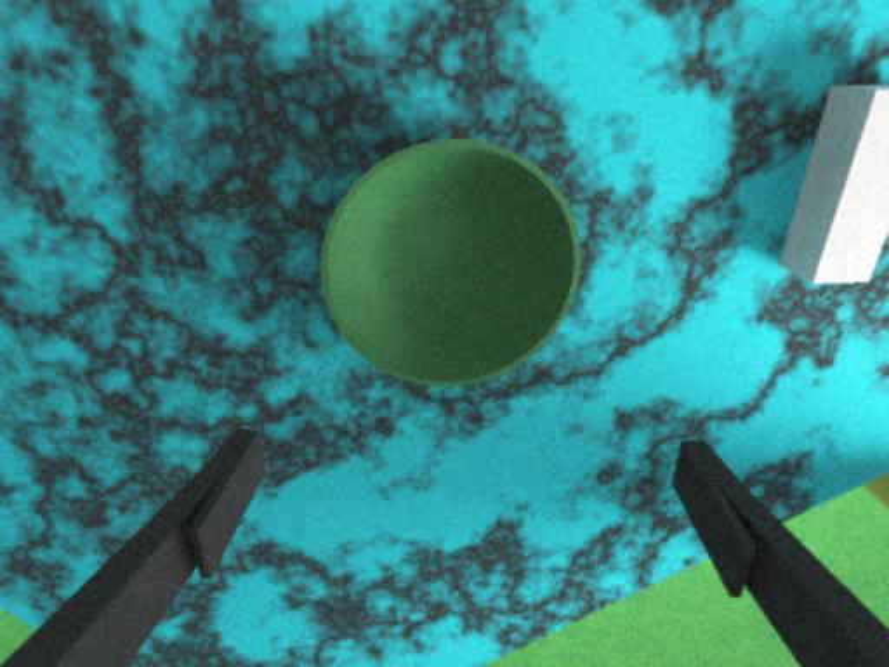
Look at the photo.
Move the end effector until it points at the block — how far in each direction, sideways and vertical (mm)? Just the number. Use signs: + is right and down.
171, -45
Move the end effector until it points at the bowl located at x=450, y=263 — how far in each direction, sideways and vertical (mm)? Just the number. Use signs: + is right and down.
-8, -9
Move the end effector until it points at point x=747, y=150 — how far in each direction, sideways and vertical (mm)? Just the number. Count right and down as positive.
134, -60
How far ahead of the fingertips is the bowl, measured along the gripper's pointing direction (mm)? Just the number.
143
